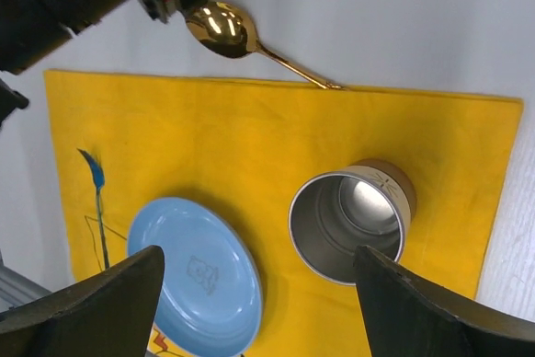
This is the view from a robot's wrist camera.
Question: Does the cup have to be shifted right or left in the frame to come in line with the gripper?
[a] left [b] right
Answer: [a] left

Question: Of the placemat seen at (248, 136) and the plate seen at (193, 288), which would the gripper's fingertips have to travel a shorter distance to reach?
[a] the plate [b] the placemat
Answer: [b] the placemat

